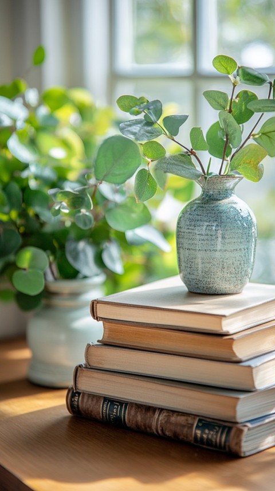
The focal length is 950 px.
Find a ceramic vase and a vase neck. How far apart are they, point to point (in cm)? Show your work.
Ceramic vase: at (216, 239), depth ≈ 110.9 cm
Vase neck: at (218, 186), depth ≈ 112.9 cm
Offset in the image plane ≈ 6.3 cm
Depth offset = 112.9 − 110.9 = 2.0 cm
Total distance = √(offset in the image plane² + depth offset²) = √(6.3² + 2.0²) = 6.6 cm
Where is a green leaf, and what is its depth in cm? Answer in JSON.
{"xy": [117, 160], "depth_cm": 118.7}
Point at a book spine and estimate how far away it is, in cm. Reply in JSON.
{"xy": [158, 421], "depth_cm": 108.4}
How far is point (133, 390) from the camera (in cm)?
110.9
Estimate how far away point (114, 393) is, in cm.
112.6
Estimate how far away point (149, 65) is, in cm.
158.1
